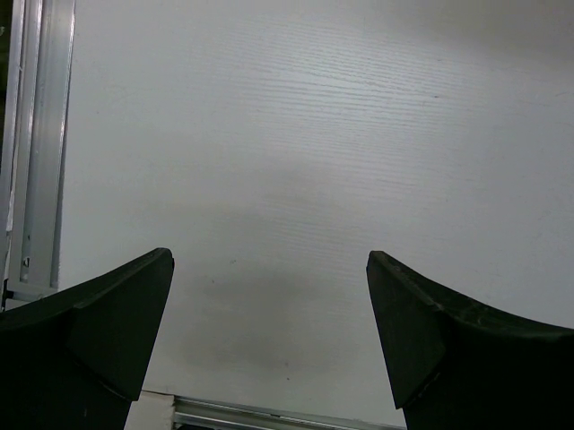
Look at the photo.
How far does point (x=299, y=367) lie from the point of view of this shot?
A) 316mm
B) 483mm
-> A)
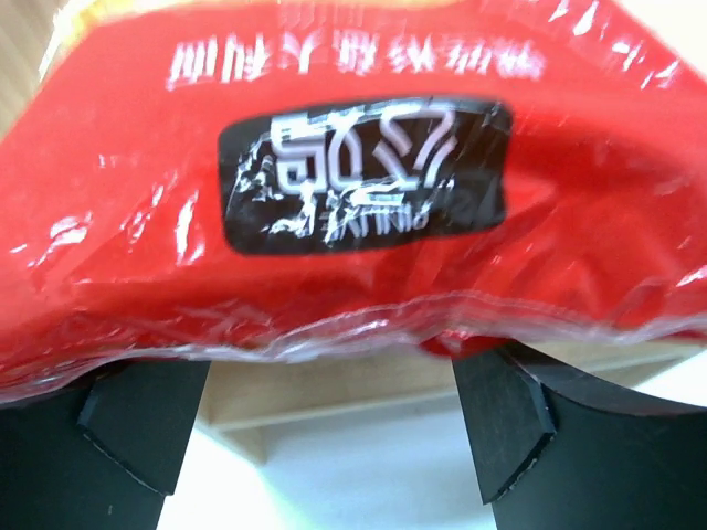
How far does point (x=508, y=216) lie from the point of view of this shot?
A) 186mm
B) 68mm
C) 113mm
-> B)
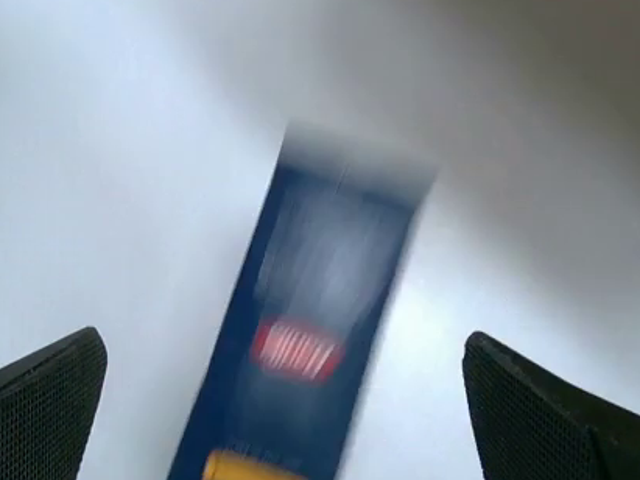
How far does point (x=288, y=226) lie from the point of view of this shot?
A) 263mm
B) 536mm
-> A)
